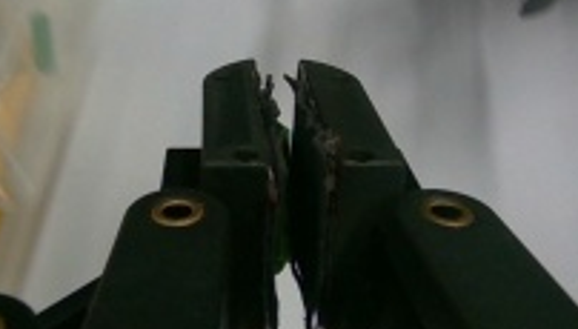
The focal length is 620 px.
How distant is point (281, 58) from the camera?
35.9 cm

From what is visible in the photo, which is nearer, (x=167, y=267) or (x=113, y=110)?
(x=167, y=267)

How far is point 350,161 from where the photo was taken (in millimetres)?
75

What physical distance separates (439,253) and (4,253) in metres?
0.284

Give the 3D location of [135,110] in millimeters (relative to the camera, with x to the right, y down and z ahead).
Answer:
(-86, -30, 340)

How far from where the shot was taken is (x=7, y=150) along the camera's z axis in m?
0.166

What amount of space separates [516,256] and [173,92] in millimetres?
299

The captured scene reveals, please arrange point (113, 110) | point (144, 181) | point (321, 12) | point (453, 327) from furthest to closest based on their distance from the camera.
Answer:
1. point (321, 12)
2. point (113, 110)
3. point (144, 181)
4. point (453, 327)

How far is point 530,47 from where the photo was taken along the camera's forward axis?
0.364 meters

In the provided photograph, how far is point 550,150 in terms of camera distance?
0.334 m

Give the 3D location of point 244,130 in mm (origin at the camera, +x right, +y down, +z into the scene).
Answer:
(-6, -5, 84)

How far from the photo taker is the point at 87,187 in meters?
0.317

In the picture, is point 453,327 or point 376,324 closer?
point 453,327

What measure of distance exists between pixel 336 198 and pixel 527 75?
12.23 inches

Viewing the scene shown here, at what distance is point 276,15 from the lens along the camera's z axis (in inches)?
14.71

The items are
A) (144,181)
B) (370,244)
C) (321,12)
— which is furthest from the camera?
(321,12)

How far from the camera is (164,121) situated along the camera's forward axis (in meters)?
0.337

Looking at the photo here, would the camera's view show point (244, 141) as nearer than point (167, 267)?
No

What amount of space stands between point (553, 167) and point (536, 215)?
0.030m

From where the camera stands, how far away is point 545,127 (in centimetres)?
33.9

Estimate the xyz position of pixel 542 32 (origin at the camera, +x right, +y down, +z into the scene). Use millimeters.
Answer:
(145, -77, 369)

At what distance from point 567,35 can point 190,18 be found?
22.0 centimetres

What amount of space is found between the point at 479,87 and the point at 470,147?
0.039 metres
